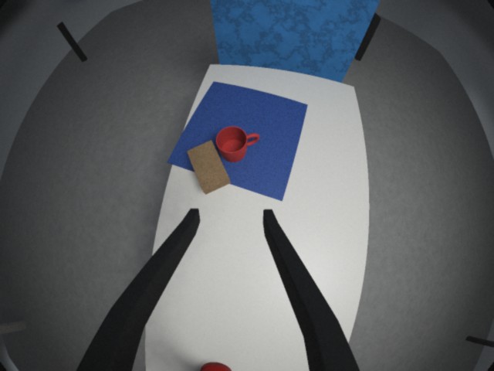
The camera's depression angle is 73 degrees.
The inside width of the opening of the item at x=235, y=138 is 71 millimeters.
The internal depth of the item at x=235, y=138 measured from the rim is 57 millimeters.
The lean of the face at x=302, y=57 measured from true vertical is 0 degrees.
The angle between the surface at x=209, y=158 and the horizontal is 0 degrees.
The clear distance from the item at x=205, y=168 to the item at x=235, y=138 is 6 millimeters.
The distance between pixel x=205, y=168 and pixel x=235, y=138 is 123 millimeters.
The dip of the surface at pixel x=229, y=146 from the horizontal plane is 1 degree.
